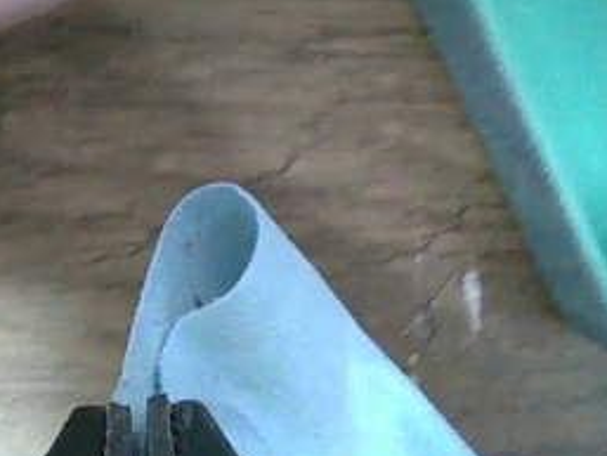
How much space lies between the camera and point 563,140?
17.0cm

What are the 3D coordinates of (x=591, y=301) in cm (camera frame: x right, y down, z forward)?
(4.6, 1.1, 16.3)

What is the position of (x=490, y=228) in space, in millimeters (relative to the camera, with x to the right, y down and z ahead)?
(31, 0, 168)

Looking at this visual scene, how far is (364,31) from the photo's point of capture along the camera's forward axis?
153 millimetres

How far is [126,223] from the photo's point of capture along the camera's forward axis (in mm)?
143

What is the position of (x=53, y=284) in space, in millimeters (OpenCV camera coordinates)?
(-38, 9, 140)

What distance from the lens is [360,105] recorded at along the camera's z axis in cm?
15.5

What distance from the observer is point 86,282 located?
14.2 centimetres

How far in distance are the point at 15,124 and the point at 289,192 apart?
4.6 centimetres

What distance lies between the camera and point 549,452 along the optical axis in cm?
18.0

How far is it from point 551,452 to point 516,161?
2.22 inches

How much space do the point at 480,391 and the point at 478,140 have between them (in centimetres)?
4.4

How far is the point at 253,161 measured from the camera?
0.149 meters

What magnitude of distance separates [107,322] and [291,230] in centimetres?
3.3

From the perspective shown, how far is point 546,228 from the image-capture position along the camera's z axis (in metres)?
0.161

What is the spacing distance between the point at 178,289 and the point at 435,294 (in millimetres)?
51

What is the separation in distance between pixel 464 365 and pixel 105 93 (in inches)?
3.10

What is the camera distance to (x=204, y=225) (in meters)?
0.134
